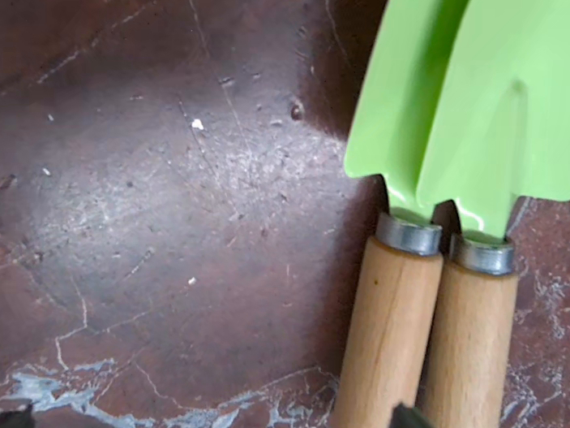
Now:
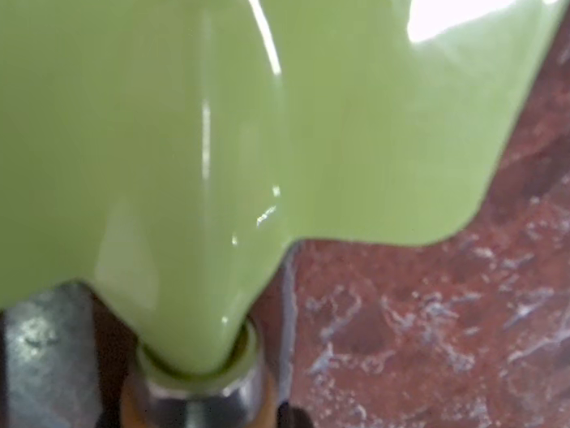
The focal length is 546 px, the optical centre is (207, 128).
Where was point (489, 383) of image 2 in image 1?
[566, 356]
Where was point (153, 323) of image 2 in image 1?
[480, 228]
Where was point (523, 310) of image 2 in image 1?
out of view
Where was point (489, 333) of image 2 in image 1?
out of view
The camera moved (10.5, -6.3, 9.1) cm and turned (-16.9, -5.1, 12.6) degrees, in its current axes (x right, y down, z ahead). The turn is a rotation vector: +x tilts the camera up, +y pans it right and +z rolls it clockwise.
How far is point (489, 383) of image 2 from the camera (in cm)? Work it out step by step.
Same point in image 1: (566, 356)
Lens distortion: small, but non-square pixels can throw off triangulation
Estimated depth ≈ 11.3 cm
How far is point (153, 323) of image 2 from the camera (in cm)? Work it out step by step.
Same point in image 1: (480, 228)
Lens distortion: small, but non-square pixels can throw off triangulation
Estimated depth ≈ 6.8 cm
